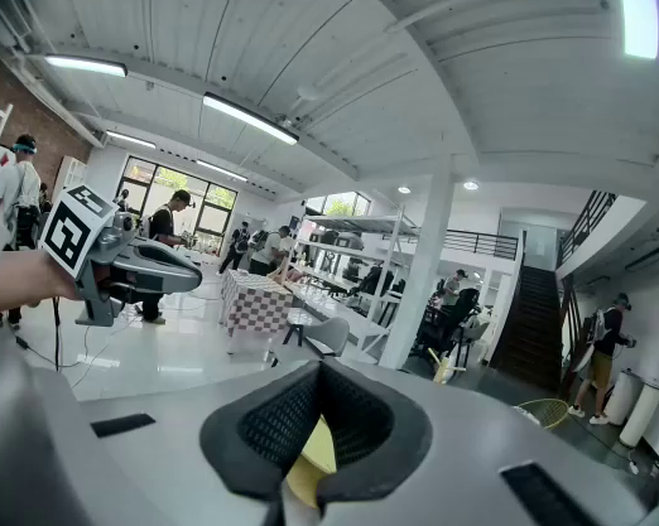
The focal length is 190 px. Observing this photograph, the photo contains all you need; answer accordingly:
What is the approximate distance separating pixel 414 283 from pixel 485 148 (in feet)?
5.54

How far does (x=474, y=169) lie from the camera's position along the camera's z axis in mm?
1689

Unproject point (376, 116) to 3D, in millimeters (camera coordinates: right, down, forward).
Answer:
(517, -1579, 1732)

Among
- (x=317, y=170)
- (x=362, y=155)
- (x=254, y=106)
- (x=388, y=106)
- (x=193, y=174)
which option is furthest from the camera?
(x=193, y=174)

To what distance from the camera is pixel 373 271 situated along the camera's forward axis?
1870 millimetres

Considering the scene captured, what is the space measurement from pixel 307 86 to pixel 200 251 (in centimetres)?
523.9

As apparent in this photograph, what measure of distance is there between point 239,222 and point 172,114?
3.33 meters

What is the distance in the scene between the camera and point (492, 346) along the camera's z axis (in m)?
2.51

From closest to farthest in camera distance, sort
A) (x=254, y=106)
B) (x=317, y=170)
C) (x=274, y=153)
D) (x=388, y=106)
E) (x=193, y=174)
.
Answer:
(x=388, y=106) → (x=254, y=106) → (x=274, y=153) → (x=317, y=170) → (x=193, y=174)

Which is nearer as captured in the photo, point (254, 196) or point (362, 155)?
point (362, 155)

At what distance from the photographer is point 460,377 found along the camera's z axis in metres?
1.94

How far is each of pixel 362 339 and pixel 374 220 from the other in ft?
4.35

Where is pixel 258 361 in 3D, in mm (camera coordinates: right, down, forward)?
(-753, 1048, 1817)

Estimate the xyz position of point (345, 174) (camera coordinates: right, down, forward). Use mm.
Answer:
(262, -1448, 2950)

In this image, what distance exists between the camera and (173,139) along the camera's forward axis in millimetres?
2620

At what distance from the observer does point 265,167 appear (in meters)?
3.84

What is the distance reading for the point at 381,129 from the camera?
1909 mm

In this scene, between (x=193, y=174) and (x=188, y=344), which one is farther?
(x=193, y=174)

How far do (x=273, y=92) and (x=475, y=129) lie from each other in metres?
2.15

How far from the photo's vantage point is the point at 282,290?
2.15 m

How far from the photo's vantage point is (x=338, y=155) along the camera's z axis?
2780 mm

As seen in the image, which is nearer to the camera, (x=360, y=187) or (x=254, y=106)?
(x=254, y=106)

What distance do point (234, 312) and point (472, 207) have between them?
807.1 cm
